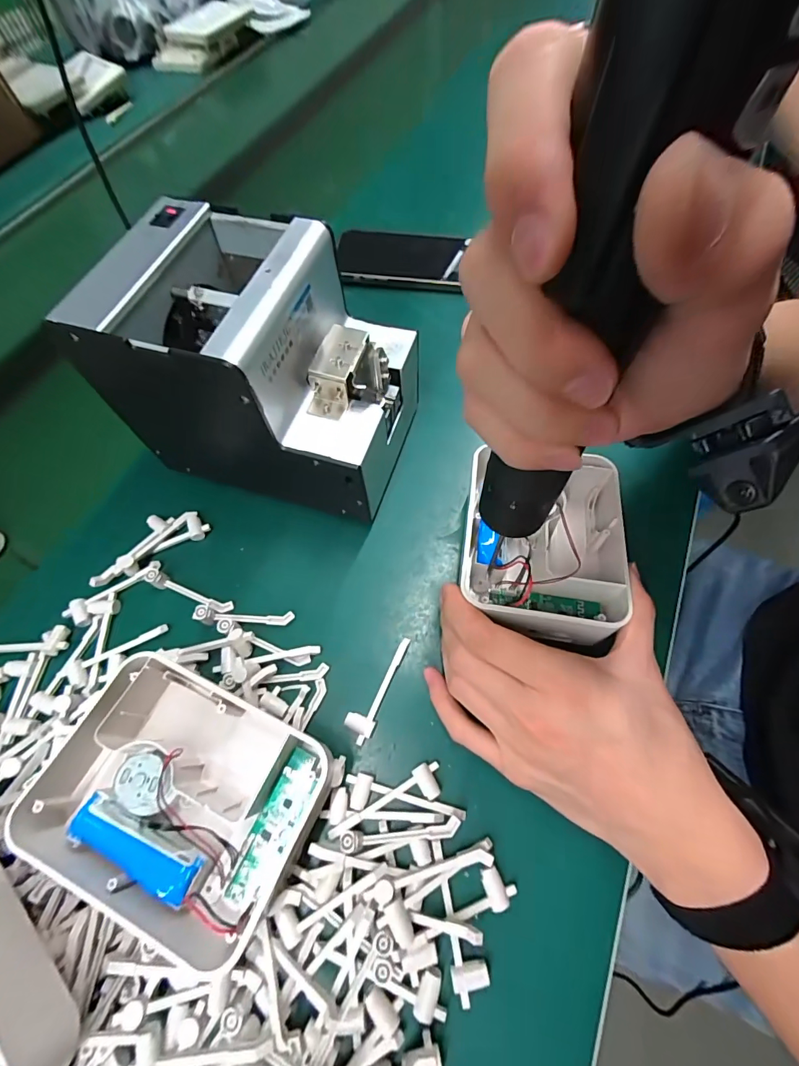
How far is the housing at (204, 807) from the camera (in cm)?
23.3
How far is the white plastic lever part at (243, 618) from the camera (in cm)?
29.8
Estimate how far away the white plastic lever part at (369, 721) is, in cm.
28.0
